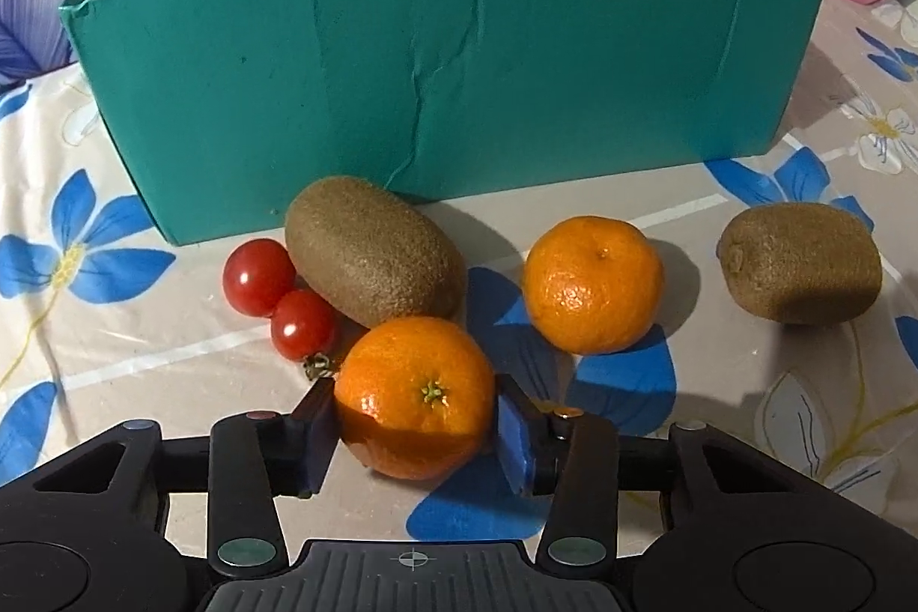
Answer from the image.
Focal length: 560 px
Comparing the box at (432, 18) with the fuzzy brownish-green kiwi at (382, 264), the longer one in reality is the box.
The box at (432, 18) lies, in relation to the small glossy cherry tomato at (257, 275), on the right side of it in the image.
The vertical direction in the picture that takes the box at (432, 18) to the fuzzy brownish-green kiwi at (382, 264) is down.
The answer for where the small glossy cherry tomato at (257, 275) is vertically in the image relative to the box at (432, 18) is down.
